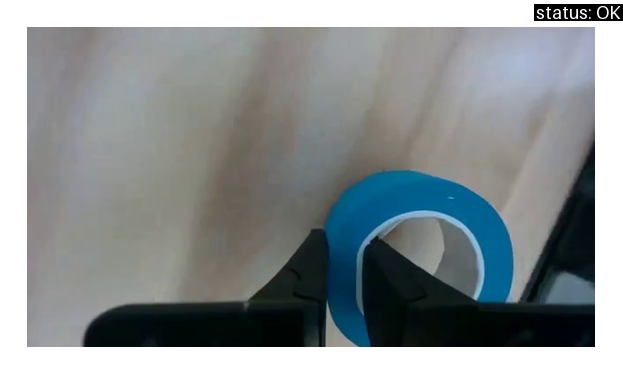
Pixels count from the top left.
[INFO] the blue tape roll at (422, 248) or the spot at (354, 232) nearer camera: the spot at (354, 232)
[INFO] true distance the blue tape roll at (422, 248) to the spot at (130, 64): 12.9 cm
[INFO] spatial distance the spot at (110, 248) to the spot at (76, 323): 2.8 cm
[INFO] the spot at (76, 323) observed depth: 9.2 cm
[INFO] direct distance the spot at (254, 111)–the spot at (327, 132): 2.7 cm
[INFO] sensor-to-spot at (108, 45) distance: 8.0 cm
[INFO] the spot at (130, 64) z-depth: 8.3 cm
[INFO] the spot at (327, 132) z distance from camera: 10.5 cm
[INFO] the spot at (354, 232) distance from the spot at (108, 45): 8.9 cm
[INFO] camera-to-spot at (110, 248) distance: 9.1 cm
